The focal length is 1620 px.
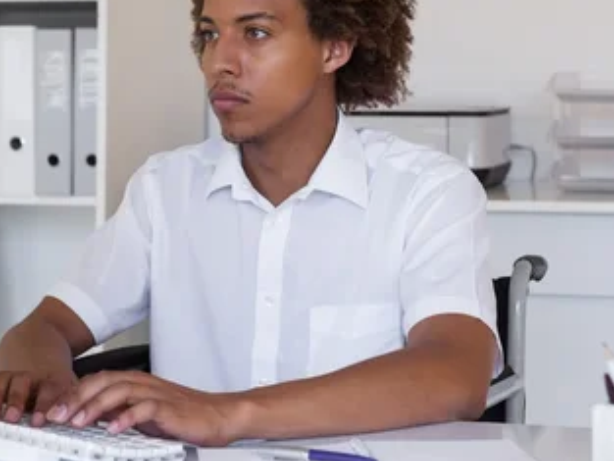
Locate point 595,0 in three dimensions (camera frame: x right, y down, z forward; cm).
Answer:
(61, -48, 342)

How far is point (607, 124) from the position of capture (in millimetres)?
3242

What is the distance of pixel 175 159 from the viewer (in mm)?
2314

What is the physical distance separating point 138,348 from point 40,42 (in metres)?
1.11

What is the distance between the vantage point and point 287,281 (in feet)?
7.14

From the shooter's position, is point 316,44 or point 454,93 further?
point 454,93

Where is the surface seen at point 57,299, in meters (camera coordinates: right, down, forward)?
(-0.34, 0.10, 2.23)

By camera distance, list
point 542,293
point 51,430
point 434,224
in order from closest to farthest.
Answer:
point 51,430 → point 434,224 → point 542,293

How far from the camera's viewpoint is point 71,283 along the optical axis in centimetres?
226

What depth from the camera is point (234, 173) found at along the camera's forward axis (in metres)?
2.22

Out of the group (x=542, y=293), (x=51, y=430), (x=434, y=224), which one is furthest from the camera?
(x=542, y=293)

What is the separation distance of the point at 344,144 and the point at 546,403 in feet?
3.74

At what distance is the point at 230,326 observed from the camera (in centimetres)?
223

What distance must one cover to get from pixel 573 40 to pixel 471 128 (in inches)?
17.1

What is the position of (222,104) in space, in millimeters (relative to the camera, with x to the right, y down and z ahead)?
(-111, -165, 2118)

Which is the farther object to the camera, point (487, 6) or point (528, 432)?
point (487, 6)

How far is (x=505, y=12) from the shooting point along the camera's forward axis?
3449 millimetres

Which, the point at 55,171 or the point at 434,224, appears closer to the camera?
the point at 434,224

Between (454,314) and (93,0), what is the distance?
1474 mm

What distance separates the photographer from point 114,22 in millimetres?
3084

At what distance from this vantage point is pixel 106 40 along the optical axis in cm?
305

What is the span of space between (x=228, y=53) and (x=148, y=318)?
44cm

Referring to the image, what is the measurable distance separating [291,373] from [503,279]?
1.11 feet
